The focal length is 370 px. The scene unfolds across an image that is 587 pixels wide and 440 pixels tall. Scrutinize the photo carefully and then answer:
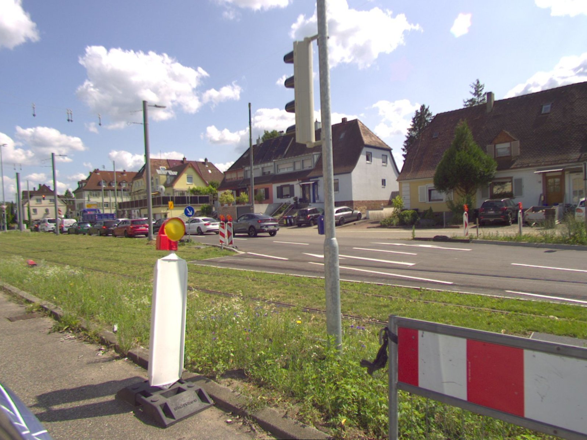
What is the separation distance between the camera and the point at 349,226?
30833 mm

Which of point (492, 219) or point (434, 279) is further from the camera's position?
point (492, 219)

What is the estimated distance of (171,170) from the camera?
6612cm

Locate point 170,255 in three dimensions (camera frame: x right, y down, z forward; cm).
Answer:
(-533, 151, 1595)

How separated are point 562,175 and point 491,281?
69.0ft

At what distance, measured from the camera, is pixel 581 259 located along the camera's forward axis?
9656 millimetres

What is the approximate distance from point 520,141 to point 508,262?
20877 millimetres

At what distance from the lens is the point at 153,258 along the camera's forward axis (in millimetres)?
15422

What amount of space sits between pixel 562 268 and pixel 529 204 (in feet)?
63.0

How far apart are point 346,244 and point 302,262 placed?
16.3 feet

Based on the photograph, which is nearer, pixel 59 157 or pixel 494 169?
pixel 494 169

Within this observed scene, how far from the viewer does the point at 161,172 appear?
2515 inches

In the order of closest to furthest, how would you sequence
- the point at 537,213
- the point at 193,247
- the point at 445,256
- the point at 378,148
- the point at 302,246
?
1. the point at 445,256
2. the point at 302,246
3. the point at 193,247
4. the point at 537,213
5. the point at 378,148

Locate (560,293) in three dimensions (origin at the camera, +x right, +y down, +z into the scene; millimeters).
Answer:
(4738, 1275, 6419)

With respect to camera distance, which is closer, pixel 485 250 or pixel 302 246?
pixel 485 250

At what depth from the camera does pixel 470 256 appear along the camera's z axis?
1113 centimetres

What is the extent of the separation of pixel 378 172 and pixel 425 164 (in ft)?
26.4

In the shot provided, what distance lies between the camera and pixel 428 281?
26.0ft

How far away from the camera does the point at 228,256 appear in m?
15.0

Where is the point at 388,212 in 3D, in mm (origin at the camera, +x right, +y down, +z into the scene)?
(9243, -679, 35255)

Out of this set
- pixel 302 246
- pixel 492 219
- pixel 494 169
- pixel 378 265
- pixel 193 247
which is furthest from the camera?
pixel 494 169

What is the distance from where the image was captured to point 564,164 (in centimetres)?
2315

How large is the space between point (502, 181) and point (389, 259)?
19.4 metres
